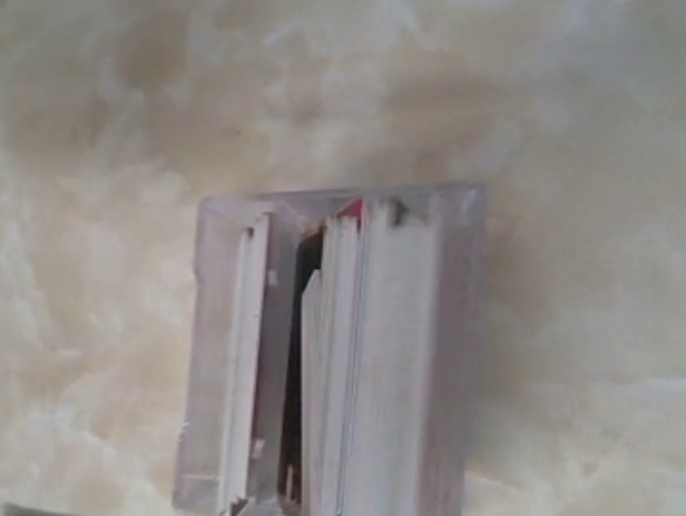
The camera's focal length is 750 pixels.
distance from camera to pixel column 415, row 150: 26.6 cm.
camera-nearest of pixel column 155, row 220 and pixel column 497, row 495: Pixel column 497, row 495.
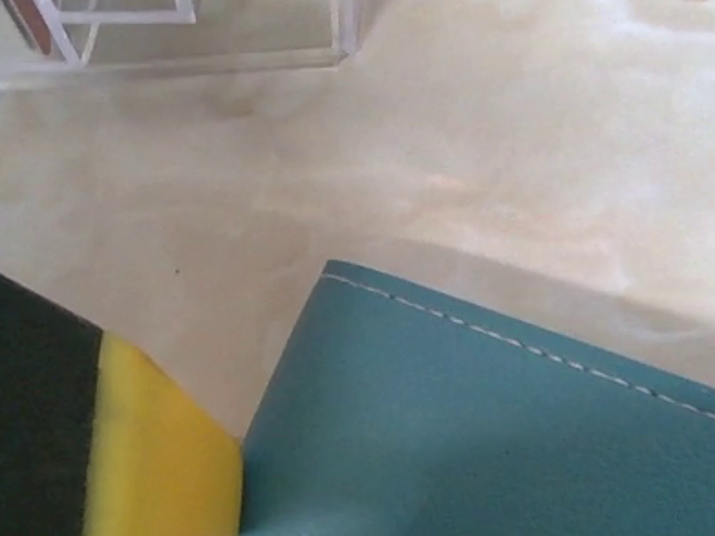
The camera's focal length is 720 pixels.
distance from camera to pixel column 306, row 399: 10.1 cm.
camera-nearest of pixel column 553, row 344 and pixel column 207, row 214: Pixel column 553, row 344.
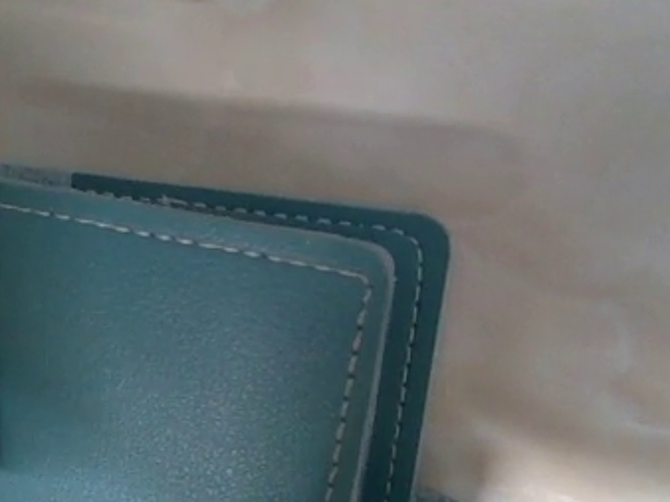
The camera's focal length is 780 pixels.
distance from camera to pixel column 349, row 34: 11.2 cm.
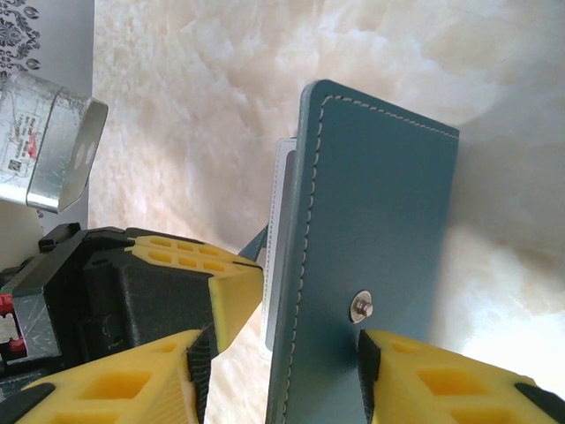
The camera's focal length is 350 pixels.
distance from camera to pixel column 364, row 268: 9.6 cm.
